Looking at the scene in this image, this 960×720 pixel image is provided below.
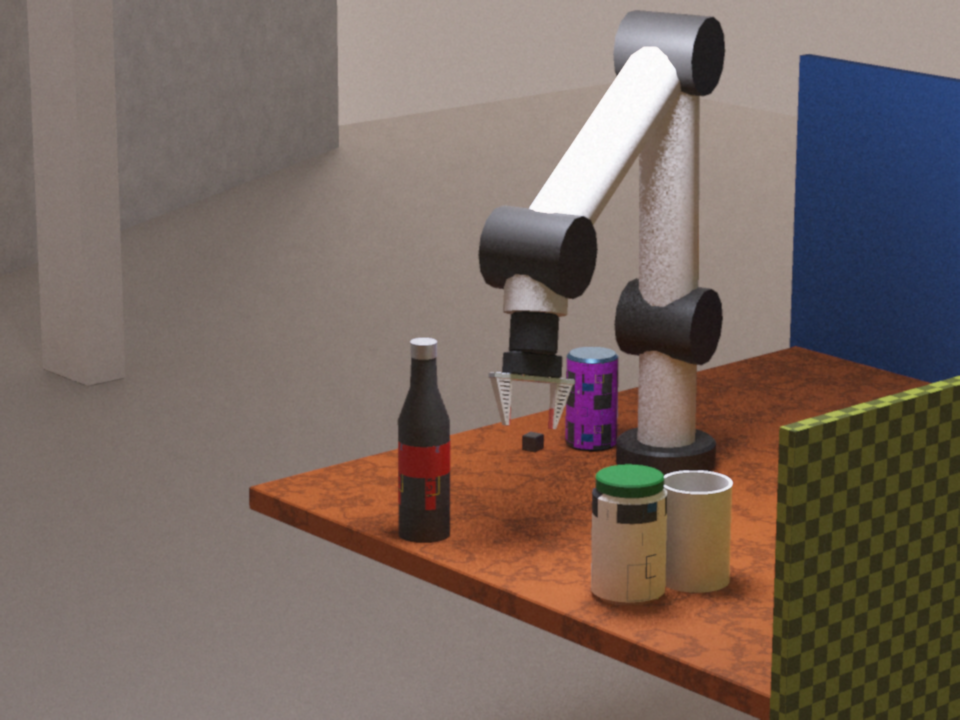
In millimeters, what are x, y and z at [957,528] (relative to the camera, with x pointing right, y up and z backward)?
(488, -172, -2767)

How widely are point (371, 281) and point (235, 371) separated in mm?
855

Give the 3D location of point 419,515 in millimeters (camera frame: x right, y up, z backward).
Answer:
(-69, -177, -3088)

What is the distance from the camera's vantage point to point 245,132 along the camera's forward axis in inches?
308.17

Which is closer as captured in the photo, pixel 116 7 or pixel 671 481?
pixel 671 481

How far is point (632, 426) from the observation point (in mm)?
3532

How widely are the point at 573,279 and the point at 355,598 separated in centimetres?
169.5

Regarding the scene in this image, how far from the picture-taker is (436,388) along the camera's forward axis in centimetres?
307.1

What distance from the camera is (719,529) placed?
2934 mm

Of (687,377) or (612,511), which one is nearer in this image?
(612,511)

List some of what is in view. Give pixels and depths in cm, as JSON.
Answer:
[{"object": "jar", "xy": [628, 535], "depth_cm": 287.9}, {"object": "cube", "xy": [532, 442], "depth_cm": 342.0}]

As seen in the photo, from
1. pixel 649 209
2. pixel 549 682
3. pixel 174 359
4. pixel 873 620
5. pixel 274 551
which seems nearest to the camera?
pixel 873 620

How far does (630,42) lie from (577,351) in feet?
1.429

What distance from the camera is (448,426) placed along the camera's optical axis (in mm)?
3079

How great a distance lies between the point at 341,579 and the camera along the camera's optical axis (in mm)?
4706

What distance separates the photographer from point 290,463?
5332 mm

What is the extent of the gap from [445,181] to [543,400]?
87.92 inches

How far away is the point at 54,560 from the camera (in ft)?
15.733
